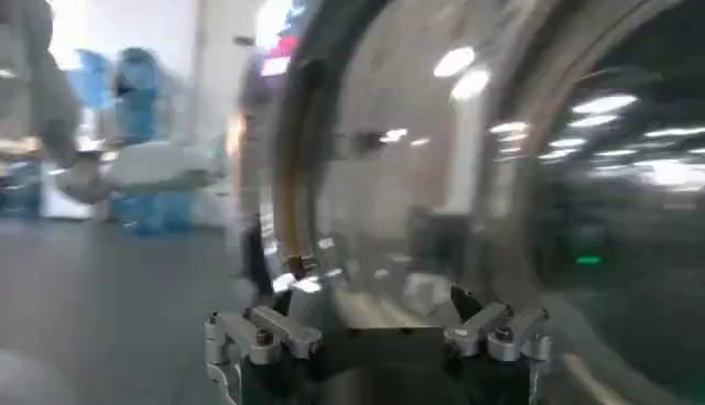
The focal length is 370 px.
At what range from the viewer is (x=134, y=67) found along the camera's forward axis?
120.4 centimetres

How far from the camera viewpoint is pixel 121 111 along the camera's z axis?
1195 millimetres

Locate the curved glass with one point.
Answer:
(496, 166)

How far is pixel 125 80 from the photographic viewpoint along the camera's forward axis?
3.925ft
